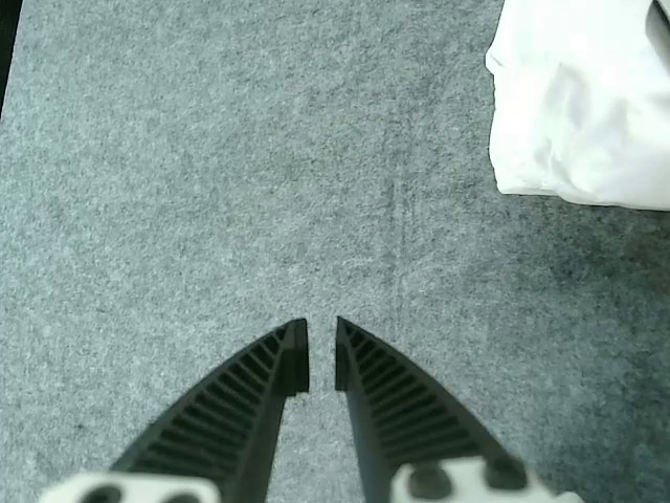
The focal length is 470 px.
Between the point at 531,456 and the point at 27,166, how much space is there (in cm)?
42.4

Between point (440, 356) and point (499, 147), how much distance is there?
110 mm

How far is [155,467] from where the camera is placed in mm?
80

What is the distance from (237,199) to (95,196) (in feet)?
0.424

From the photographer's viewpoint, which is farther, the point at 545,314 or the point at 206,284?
the point at 206,284

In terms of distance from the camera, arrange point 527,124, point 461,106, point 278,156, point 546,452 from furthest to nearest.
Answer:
point 278,156 > point 461,106 > point 527,124 > point 546,452

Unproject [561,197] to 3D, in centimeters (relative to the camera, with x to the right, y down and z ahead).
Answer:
(11.1, -2.7, 23.0)

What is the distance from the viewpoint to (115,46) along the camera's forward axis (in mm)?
379

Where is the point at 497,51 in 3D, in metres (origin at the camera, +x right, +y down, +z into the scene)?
(0.086, -0.105, 0.248)

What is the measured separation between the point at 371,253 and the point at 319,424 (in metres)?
0.098

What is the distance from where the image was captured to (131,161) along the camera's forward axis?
1.151 ft

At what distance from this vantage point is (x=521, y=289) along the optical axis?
230mm

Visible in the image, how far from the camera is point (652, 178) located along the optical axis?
0.211 metres

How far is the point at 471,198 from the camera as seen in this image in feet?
0.811

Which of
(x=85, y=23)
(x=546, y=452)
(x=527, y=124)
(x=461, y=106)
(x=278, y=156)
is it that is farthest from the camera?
(x=85, y=23)

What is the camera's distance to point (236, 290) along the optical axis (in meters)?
0.296

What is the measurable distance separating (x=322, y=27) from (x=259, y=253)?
0.150 meters

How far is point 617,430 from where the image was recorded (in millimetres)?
205

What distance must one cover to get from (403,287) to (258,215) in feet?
0.345

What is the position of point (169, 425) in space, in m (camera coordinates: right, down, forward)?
(-0.031, 0.033, 0.091)

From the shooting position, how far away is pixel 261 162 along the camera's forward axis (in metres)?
0.304

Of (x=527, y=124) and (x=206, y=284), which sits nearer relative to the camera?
(x=527, y=124)

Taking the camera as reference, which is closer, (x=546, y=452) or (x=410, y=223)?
(x=546, y=452)
